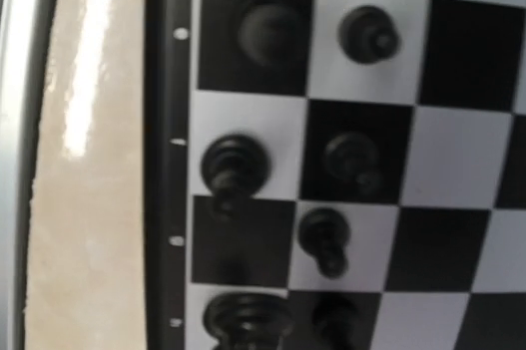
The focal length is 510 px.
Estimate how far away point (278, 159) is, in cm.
14.7
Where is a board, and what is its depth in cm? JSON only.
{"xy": [454, 279], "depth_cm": 16.0}
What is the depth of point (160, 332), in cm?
16.6
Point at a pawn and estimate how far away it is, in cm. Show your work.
Location: (323, 229)
Edge pixels: (299, 243), (346, 243)
Apparent size = 346 − 299 = 47 px
Physical size ≈ 1.4 cm
Distance = focal length × physical size / apparent size = 510 × 1.4 / 47 = 15.2 cm
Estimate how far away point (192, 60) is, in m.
0.140
